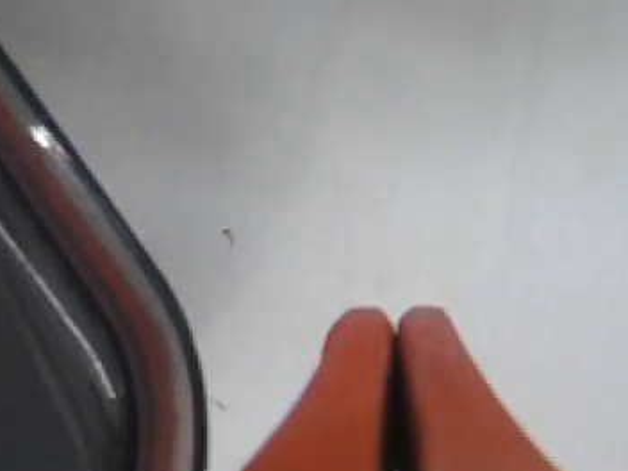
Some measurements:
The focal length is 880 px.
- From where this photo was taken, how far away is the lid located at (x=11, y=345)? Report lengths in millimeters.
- 201 millimeters
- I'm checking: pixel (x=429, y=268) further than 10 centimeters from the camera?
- yes
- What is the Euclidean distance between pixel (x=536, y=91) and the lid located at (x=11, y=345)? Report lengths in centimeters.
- 14.2 centimeters
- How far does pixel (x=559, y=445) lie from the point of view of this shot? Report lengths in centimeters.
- 21.5 centimeters
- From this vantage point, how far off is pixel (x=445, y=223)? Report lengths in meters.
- 0.222 meters
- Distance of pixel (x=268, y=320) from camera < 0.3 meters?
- yes
